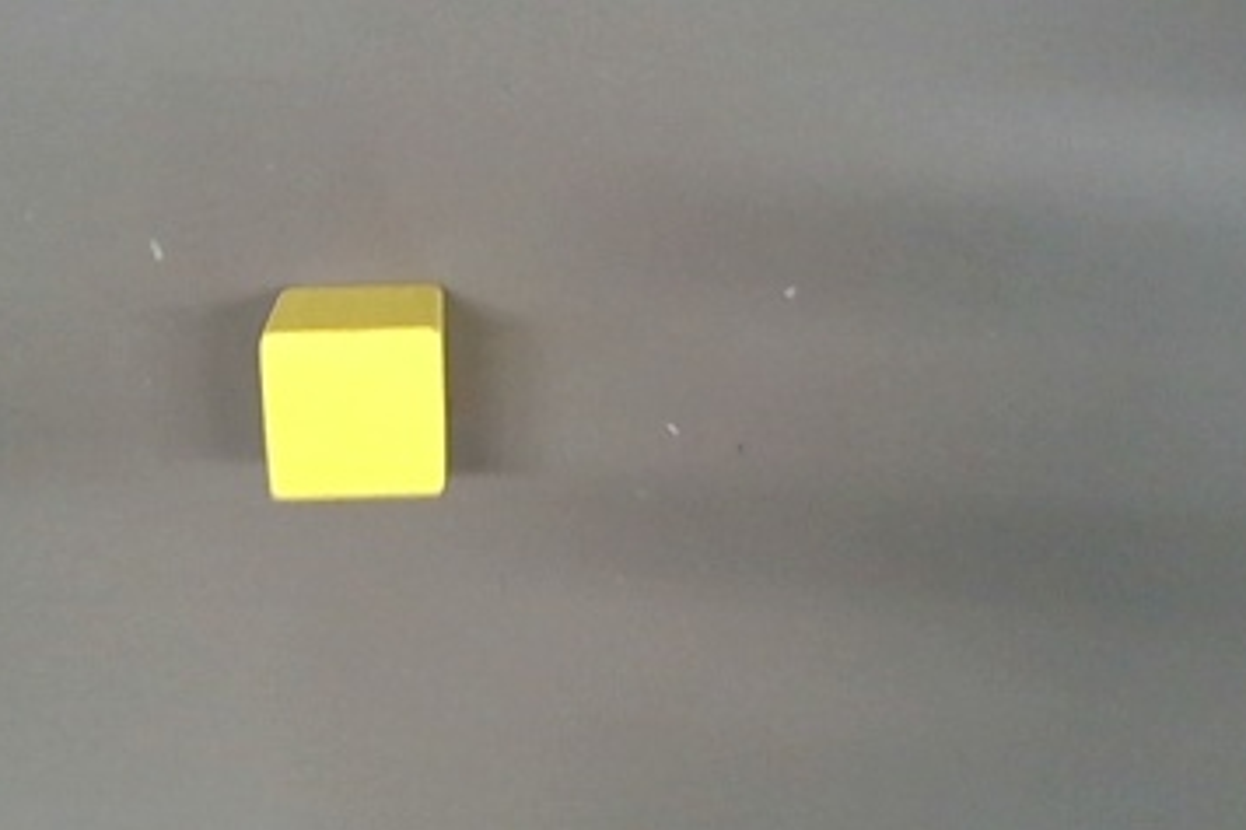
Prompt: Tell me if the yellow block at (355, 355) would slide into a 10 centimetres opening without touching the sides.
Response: yes

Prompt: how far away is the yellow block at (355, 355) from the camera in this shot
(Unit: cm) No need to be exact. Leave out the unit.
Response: 37

